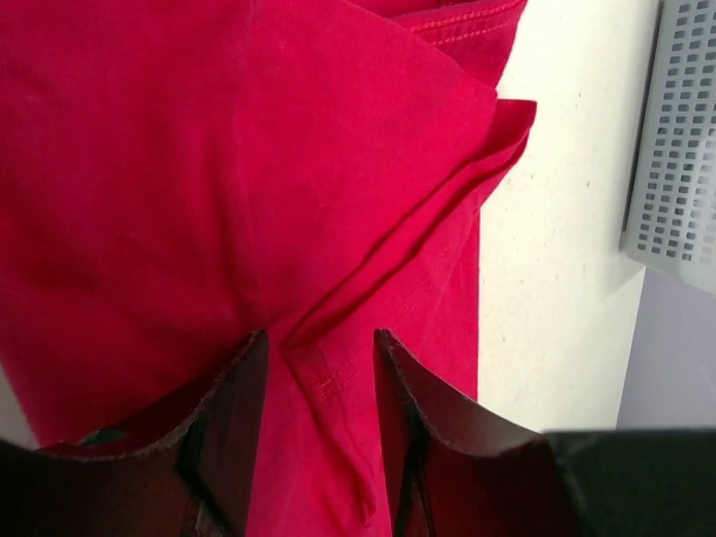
The distance between the lens and the basket near 681,126 is 41.6 cm.
I need to move sideways to line up with the crimson-pink t-shirt near 140,148, and the move is 4.1 cm left.
Along the tool axis, the crimson-pink t-shirt near 140,148 sits beyond the tool tip by 1.2 cm.
To line the gripper up with the basket near 681,126, it needs to move 31.7 cm right.
